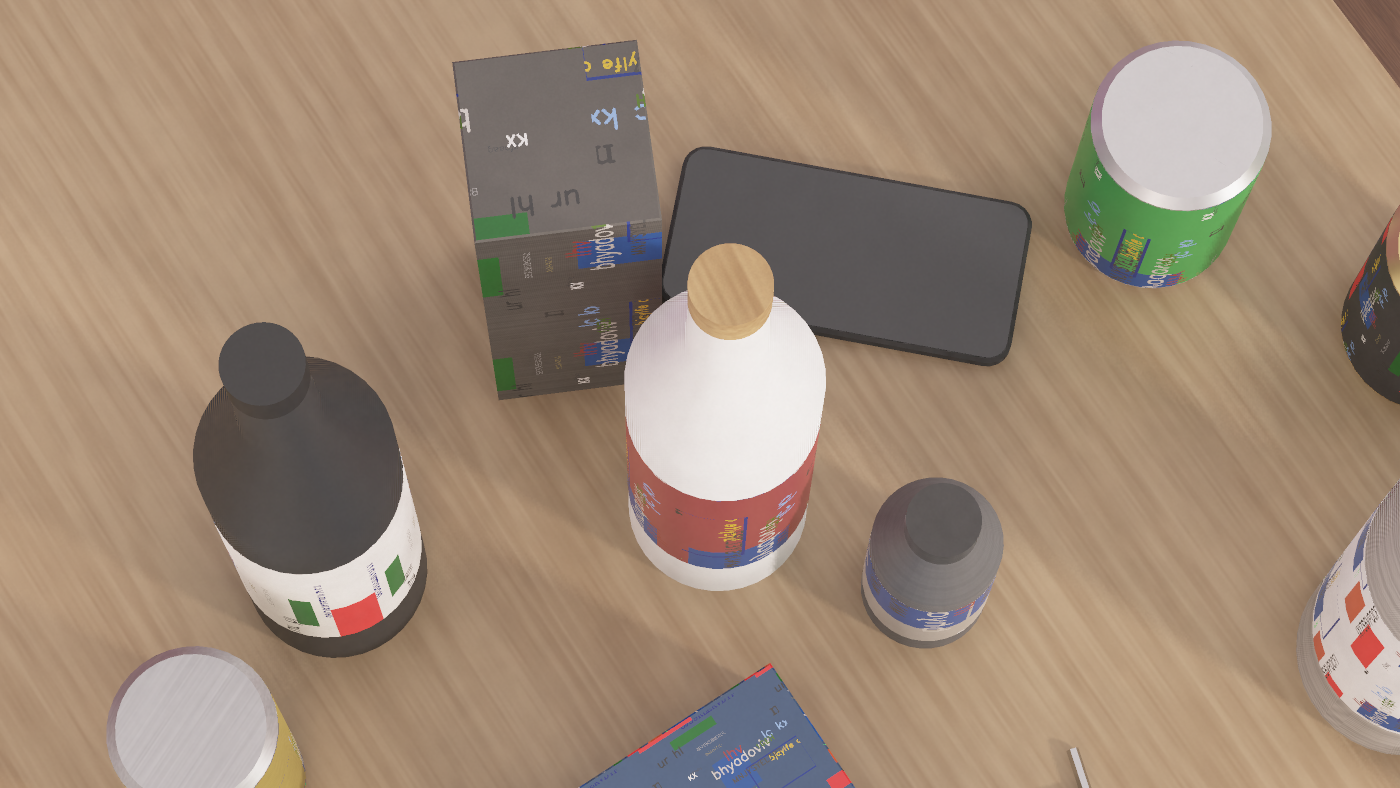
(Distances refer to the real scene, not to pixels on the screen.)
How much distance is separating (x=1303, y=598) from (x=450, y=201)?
0.405m

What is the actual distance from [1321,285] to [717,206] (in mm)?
264

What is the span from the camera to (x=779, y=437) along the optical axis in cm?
134.0

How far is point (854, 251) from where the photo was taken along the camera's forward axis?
1.561 metres

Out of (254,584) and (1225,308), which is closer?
(254,584)

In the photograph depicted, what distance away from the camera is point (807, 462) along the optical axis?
1.399 metres

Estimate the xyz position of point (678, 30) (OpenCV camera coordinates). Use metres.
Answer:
(-0.010, -0.161, 1.598)

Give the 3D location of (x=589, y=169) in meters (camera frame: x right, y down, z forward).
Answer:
(-0.041, -0.084, 1.355)

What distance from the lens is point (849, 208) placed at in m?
1.566

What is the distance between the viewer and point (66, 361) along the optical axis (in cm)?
155.2

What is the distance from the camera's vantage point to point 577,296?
1.425 meters

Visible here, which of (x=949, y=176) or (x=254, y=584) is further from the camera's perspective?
(x=949, y=176)

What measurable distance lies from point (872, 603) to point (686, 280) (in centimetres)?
16.6

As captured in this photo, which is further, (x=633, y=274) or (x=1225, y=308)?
(x=1225, y=308)

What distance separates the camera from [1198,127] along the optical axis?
1470mm

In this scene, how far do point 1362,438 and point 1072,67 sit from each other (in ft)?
0.681

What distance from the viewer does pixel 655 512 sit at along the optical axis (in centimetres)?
144.1
